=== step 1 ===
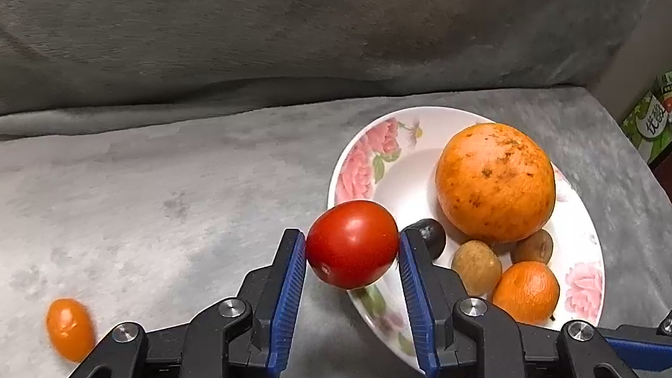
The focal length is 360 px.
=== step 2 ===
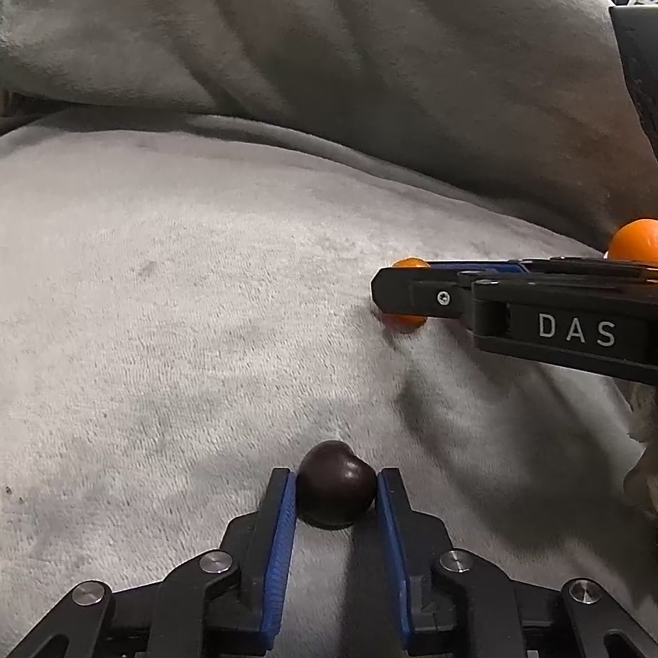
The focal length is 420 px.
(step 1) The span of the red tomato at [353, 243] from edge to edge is 3.2cm.
